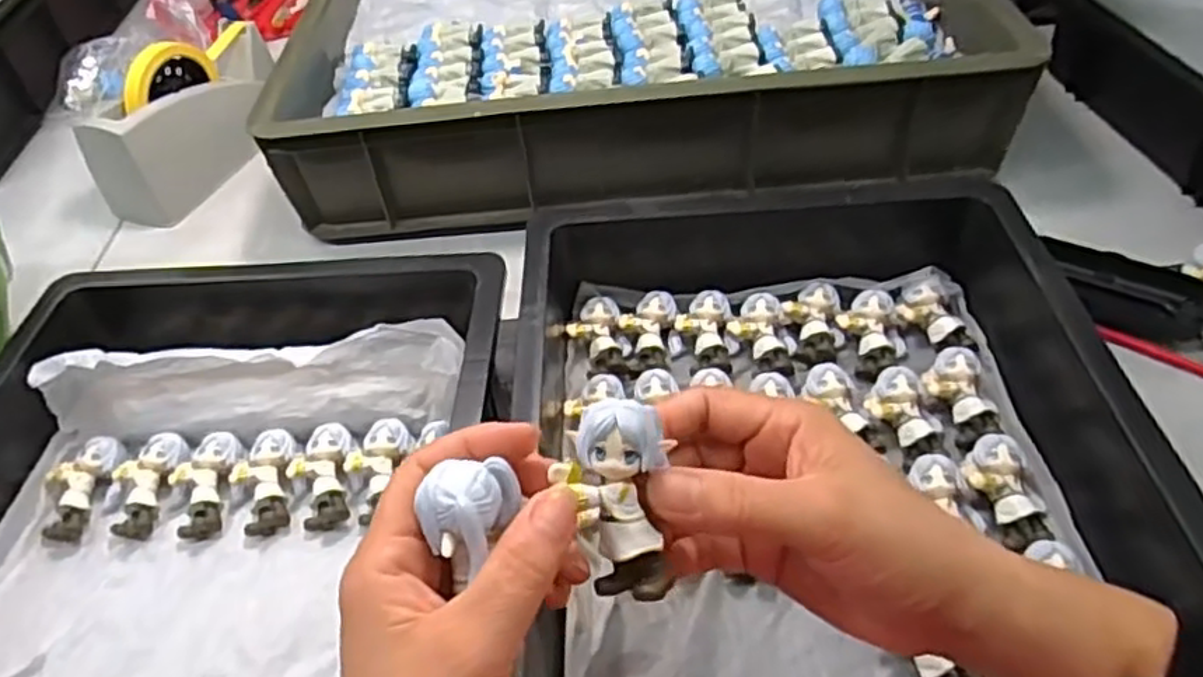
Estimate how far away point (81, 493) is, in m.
0.49
